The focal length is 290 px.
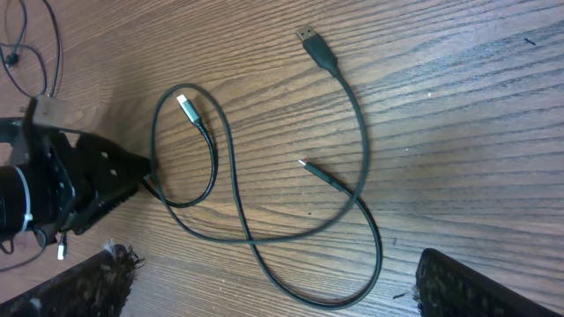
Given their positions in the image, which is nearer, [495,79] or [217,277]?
[495,79]

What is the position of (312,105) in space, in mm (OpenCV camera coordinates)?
(27, -42, 233)

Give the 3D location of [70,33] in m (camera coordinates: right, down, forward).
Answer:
(-0.295, -0.175, 0.399)

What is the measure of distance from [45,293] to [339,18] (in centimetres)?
22.6

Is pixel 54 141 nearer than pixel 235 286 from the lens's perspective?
Yes

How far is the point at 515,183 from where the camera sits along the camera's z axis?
173 mm

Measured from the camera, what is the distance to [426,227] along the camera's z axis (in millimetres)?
200

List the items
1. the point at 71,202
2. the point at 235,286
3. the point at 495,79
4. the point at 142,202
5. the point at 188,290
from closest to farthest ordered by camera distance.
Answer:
1. the point at 495,79
2. the point at 71,202
3. the point at 235,286
4. the point at 188,290
5. the point at 142,202

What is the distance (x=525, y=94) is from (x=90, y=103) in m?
0.464

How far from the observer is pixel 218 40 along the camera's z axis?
0.896ft

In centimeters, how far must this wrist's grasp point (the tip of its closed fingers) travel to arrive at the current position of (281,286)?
18.8

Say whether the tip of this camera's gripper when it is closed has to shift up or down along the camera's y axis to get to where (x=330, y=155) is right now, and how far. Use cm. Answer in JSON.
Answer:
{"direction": "up", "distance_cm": 3.6}

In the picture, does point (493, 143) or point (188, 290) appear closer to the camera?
point (493, 143)

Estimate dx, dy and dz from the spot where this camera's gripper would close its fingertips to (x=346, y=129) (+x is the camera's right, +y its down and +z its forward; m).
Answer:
(0.052, -0.056, 0.127)

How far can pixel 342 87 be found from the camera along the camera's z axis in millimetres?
220

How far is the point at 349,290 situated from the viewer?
23.3 centimetres

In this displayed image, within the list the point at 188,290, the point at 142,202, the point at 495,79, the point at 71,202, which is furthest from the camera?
the point at 142,202

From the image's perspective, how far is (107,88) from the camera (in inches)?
14.48

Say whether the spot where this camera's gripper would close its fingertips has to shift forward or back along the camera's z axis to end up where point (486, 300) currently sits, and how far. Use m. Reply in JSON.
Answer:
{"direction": "back", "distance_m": 0.030}

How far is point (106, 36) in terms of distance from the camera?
358 millimetres

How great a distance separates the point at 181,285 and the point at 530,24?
384mm

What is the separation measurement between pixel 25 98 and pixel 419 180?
0.615m

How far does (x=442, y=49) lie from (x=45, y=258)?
669mm

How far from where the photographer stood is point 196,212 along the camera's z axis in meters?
0.309

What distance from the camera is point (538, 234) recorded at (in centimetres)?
17.1

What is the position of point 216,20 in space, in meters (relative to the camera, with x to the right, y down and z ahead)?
(-0.060, -0.130, 0.272)

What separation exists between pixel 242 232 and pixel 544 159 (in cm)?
23.5
